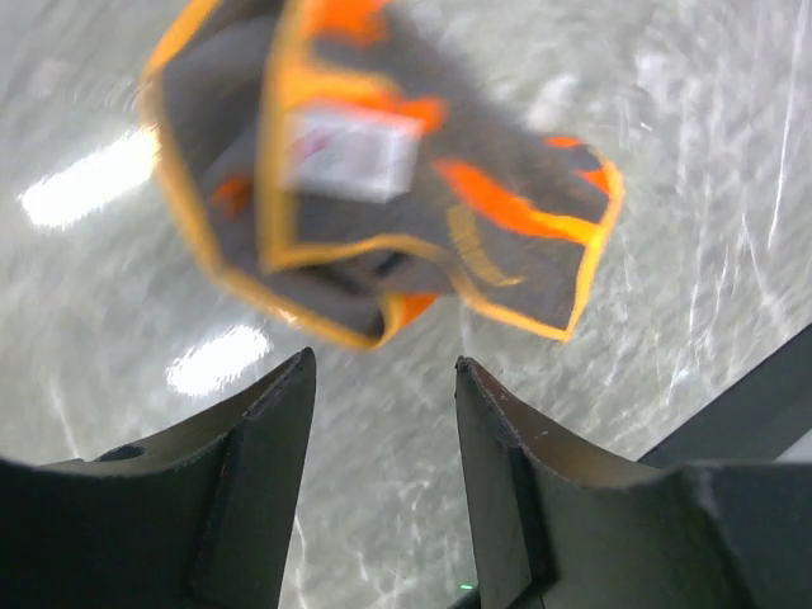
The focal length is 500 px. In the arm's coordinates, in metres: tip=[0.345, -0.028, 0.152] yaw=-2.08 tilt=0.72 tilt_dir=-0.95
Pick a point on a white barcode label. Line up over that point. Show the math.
White barcode label: pixel (348, 155)
Going straight down, the gripper lands at: (312, 287)
Gap right in the image ≈ 0.008 m
Gap up in the image ≈ 0.064 m
Image right, in the arm's axes = (cos(yaw), sin(yaw)) = (cos(-2.08), sin(-2.08)) = (-0.487, -0.873)
Image up, in the arm's axes = (-sin(yaw), cos(yaw)) = (0.873, -0.487)
Move = gap right * image right + gap up * image up = 0.008 * (-0.487, -0.873) + 0.064 * (0.873, -0.487) = (0.052, -0.038) m
Target = tip + move = (0.345, -0.028) + (0.052, -0.038) = (0.397, -0.066) m
Length of the move = sqrt(0.052^2 + (-0.038)^2) = 0.064 m
Lined up already (within 0.02 m)? 0.064 >= 0.02, so no
